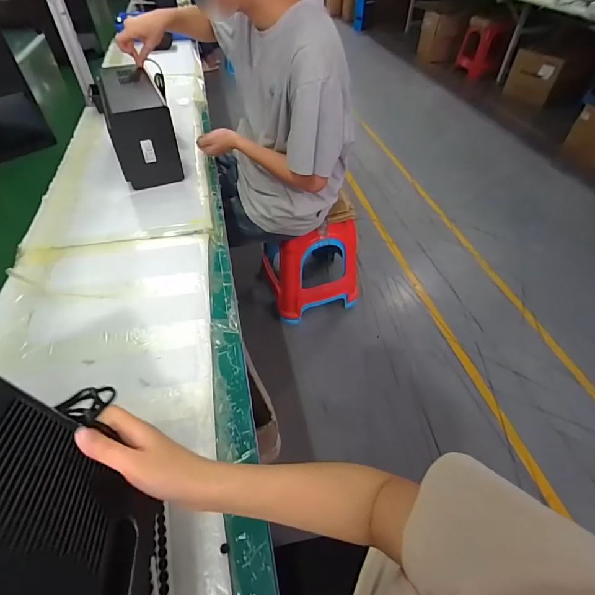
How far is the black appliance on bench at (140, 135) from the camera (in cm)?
94.3
